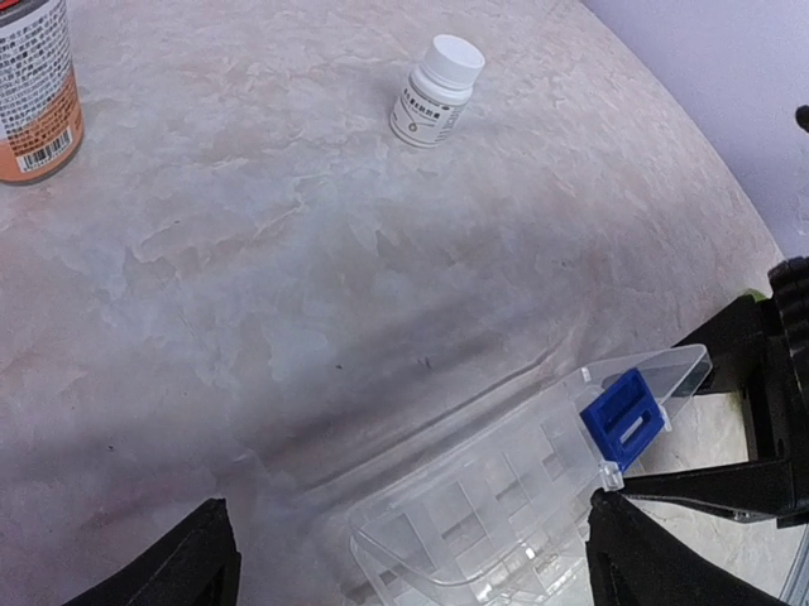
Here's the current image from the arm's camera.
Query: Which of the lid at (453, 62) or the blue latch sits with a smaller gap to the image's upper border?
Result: the lid
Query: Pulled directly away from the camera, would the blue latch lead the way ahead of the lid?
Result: no
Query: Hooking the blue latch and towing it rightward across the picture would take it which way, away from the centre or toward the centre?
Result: away from the centre
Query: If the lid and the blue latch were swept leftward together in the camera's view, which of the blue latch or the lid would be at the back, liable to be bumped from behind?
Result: the blue latch
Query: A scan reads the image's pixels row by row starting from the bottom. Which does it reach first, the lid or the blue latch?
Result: the blue latch
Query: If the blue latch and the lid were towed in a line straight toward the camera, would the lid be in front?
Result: no
